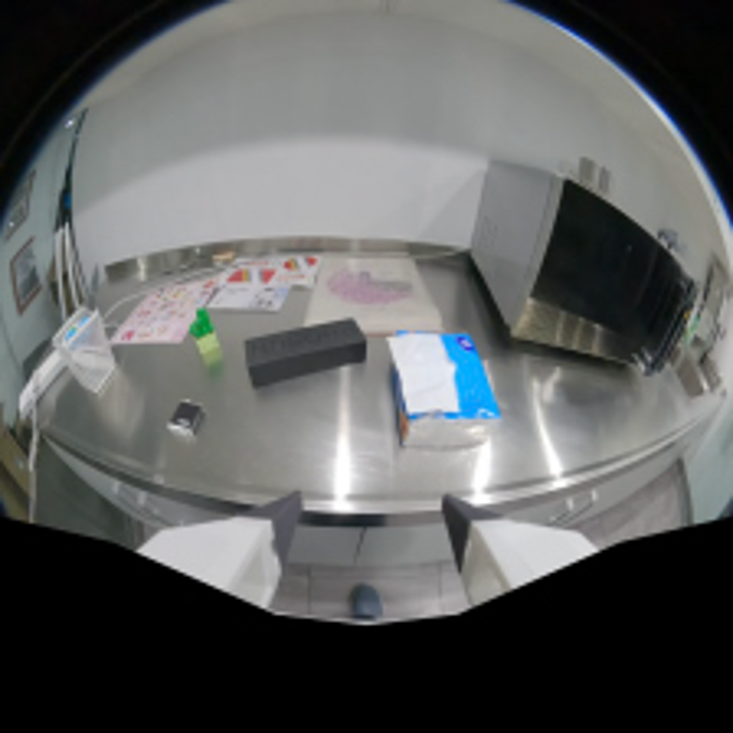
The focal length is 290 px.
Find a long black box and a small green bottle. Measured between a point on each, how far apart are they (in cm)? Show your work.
Long black box: at (305, 351), depth ~ 34.8 cm
Small green bottle: at (204, 335), depth ~ 37.3 cm
Offset across the image ~ 16.7 cm
Depth offset = 37.3 - 34.8 = 2.5 cm
Straight-line distance = sqrt(offset across the image**2 + depth offset**2) = sqrt(16.7**2 + 2.5**2) = 16.9 cm
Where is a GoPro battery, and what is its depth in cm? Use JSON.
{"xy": [184, 417], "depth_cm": 28.7}
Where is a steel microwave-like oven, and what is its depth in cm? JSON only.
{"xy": [580, 269], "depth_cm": 41.5}
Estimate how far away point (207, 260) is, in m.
0.635
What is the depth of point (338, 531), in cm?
47.7
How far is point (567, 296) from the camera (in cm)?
46.0
